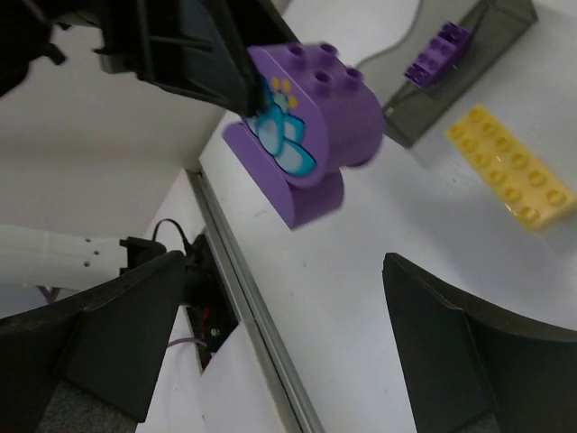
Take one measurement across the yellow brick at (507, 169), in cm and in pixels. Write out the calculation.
Real size ≈ 9.4 cm
Edges: (459, 121), (557, 219)
Size in pixels = sqrt((557 - 459)^2 + (219 - 121)^2) = 139 px
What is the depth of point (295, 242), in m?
0.453
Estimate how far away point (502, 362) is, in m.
0.062
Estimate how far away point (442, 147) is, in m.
0.337
